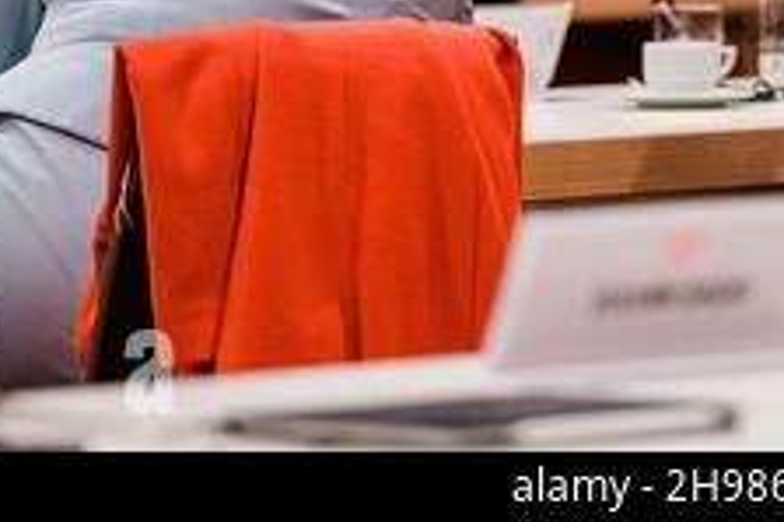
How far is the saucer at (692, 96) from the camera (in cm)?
762.1
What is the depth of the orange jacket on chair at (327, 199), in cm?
536.3
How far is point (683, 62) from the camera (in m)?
7.66
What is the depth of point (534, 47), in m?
7.76
